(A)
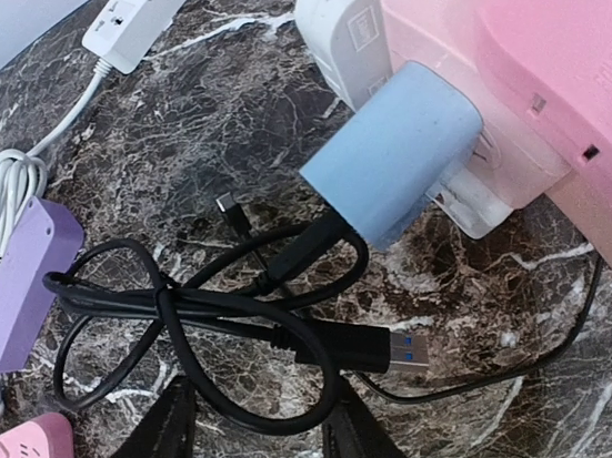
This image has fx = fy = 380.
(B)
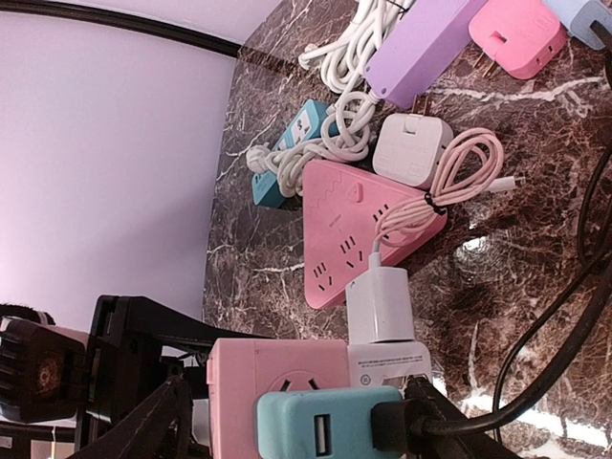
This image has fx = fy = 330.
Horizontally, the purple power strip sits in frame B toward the right.
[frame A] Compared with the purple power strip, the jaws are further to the right in the image.
